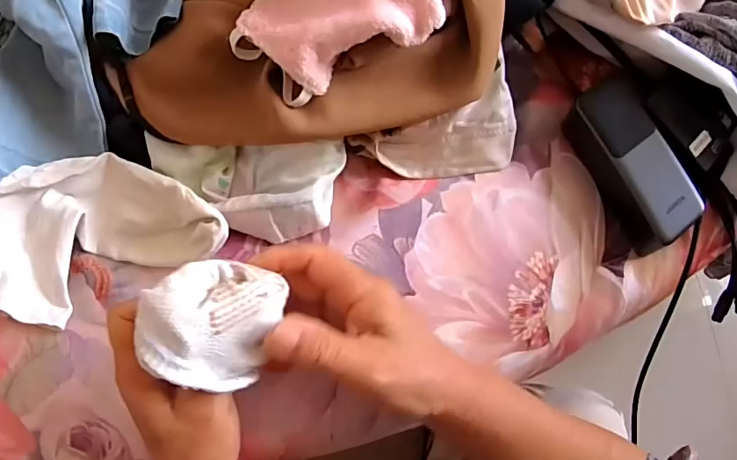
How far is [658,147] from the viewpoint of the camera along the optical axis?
1.211 feet

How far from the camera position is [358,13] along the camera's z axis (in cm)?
30.7

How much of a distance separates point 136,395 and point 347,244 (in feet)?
0.574

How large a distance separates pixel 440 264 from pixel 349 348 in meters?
0.128

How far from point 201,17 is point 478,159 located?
22.8cm

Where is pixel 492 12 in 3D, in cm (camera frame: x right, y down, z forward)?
(9.2, -14.3, 34.4)

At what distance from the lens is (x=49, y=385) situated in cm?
33.9

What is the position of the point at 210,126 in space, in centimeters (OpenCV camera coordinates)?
(-10.9, -7.2, 36.1)

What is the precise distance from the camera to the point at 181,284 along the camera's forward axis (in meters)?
0.262

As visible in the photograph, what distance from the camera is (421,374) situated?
0.283m

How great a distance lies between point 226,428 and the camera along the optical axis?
0.271 m

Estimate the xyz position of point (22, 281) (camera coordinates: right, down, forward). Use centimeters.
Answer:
(-26.1, 4.6, 35.1)

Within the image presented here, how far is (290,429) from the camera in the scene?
0.355 metres

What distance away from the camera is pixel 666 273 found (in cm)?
39.6

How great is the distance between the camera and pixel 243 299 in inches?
10.21
